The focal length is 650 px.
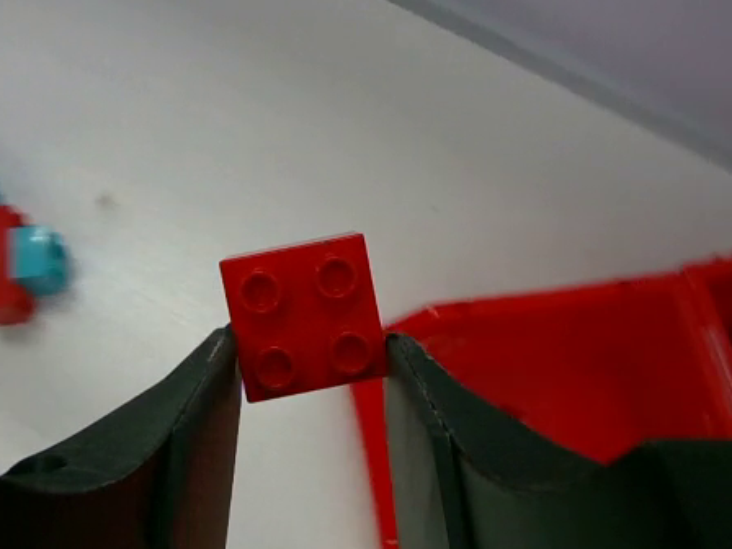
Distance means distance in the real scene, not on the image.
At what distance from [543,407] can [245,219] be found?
214 mm

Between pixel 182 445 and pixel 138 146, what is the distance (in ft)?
1.225

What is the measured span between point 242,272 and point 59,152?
13.17 inches

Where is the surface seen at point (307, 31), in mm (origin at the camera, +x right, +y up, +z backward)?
(-44, 182, -476)

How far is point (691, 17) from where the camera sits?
446 mm

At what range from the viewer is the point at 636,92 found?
0.507 meters

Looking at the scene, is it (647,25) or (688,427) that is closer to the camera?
(688,427)

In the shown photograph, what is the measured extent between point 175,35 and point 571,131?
0.297 metres

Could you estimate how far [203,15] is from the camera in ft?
1.534

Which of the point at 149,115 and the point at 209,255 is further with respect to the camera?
the point at 149,115

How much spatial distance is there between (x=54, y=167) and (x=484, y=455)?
0.401 meters

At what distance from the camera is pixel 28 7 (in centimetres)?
44.7

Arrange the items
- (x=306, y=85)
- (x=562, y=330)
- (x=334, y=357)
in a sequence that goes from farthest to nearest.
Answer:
(x=306, y=85)
(x=562, y=330)
(x=334, y=357)

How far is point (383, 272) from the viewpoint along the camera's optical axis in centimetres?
41.1

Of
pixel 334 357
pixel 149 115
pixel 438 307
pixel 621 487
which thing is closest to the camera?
pixel 621 487

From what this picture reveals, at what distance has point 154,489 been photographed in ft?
0.234

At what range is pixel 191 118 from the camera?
43.2 cm

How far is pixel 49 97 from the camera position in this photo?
42.1cm

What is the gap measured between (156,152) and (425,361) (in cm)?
34.6

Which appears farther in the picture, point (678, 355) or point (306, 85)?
point (306, 85)

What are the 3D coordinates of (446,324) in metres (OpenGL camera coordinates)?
(0.040, -0.025, -0.325)

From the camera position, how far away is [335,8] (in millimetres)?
488

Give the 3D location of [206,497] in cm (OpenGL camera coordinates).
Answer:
(-2.5, -3.5, -10.0)
